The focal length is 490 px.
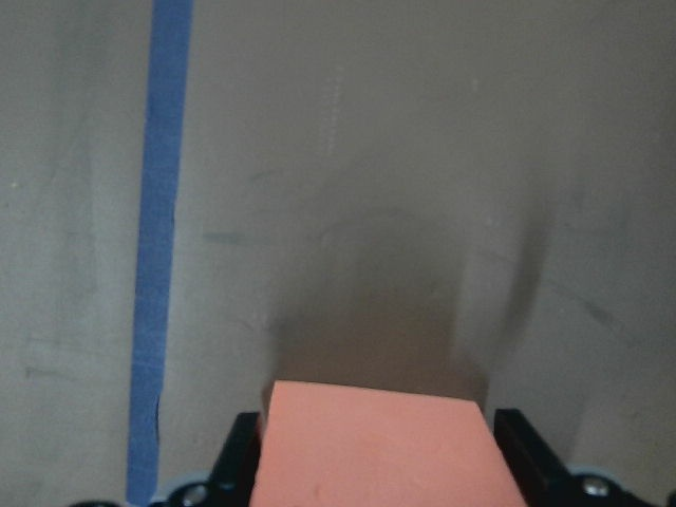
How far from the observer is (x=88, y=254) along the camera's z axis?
14.2 cm

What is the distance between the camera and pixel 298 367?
0.495 ft

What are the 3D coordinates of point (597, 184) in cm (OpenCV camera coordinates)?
(7.2, -2.0, 13.6)

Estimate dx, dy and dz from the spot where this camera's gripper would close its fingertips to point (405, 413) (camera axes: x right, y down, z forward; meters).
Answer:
(0.007, -0.011, -0.016)

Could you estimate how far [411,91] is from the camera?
5.14 inches

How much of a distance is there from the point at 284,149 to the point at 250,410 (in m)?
0.082

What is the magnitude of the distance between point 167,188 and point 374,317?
2.76 inches

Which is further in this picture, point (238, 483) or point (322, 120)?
point (322, 120)

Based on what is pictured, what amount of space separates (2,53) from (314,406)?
0.421ft

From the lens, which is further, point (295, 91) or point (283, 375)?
point (283, 375)

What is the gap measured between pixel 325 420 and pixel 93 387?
7.5 centimetres

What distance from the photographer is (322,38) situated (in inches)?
5.01

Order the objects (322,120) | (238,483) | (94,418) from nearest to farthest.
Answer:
(238,483) → (322,120) → (94,418)

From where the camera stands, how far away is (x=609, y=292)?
14.4cm

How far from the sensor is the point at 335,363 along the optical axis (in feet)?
0.494

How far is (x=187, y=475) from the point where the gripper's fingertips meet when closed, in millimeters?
64

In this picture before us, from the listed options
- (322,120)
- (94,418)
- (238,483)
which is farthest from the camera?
(94,418)

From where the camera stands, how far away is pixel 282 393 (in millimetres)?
147

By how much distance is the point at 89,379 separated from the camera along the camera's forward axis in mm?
153

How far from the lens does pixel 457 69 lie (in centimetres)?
12.9

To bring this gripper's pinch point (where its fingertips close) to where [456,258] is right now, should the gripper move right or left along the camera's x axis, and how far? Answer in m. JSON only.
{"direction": "right", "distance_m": 0.022}

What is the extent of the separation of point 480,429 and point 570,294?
0.048 meters

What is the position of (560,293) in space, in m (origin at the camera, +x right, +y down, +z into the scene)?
(0.065, 0.011, 0.145)

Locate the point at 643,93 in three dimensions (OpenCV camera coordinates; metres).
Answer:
(0.081, -0.043, 0.130)

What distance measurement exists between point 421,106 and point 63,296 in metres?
0.117

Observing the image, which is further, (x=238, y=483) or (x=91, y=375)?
(x=91, y=375)
